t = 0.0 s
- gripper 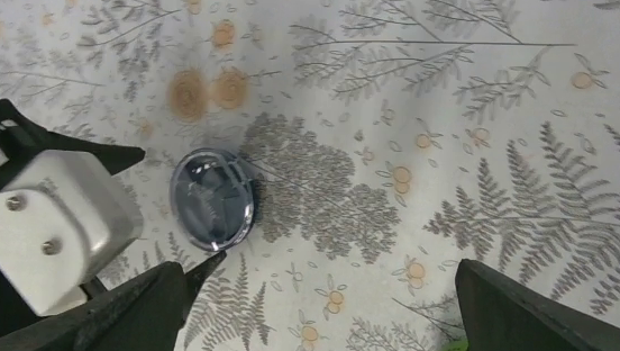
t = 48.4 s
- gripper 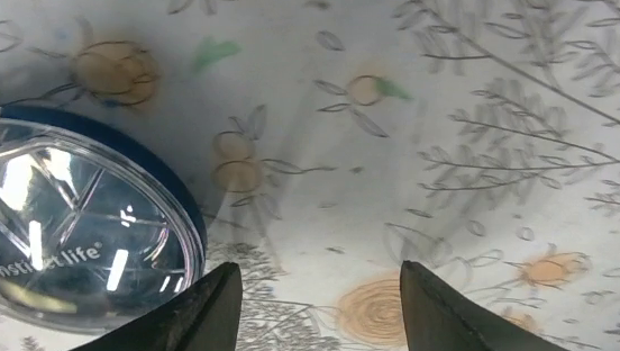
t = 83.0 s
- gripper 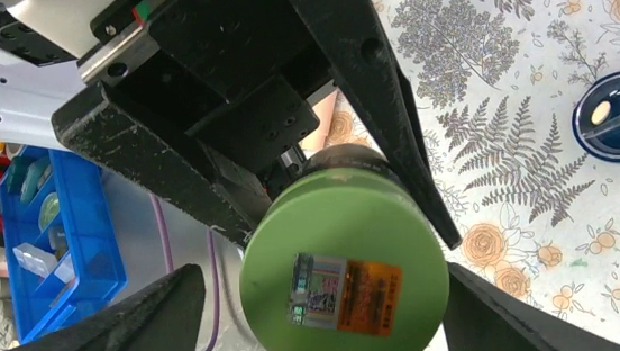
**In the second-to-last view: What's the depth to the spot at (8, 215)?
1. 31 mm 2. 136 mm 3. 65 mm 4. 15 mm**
2.

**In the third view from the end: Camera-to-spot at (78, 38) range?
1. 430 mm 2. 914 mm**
1.

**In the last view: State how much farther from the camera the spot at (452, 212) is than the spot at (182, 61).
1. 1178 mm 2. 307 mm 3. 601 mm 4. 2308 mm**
2.

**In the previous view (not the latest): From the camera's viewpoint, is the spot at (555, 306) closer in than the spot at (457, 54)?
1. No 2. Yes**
1.

